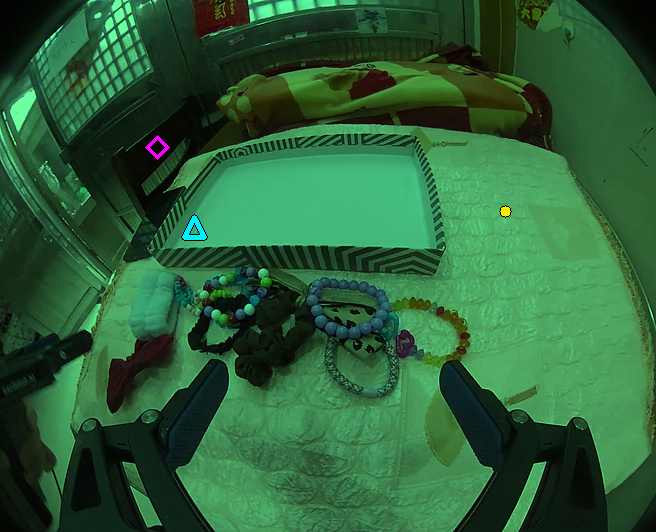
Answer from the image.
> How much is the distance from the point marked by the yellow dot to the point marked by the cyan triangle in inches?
about 16.6in
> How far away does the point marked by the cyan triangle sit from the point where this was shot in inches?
about 12.3in
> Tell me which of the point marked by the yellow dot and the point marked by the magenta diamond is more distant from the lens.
the point marked by the magenta diamond
